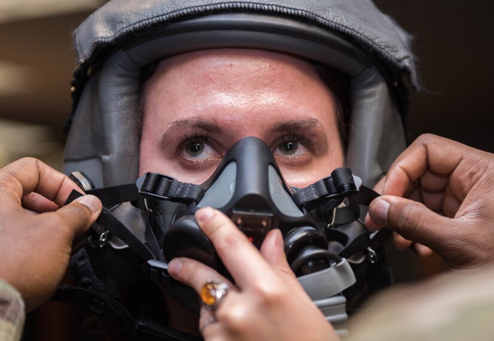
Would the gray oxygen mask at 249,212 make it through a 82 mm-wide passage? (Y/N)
N
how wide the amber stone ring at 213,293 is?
19 mm
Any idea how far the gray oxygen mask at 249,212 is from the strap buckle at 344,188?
97 mm
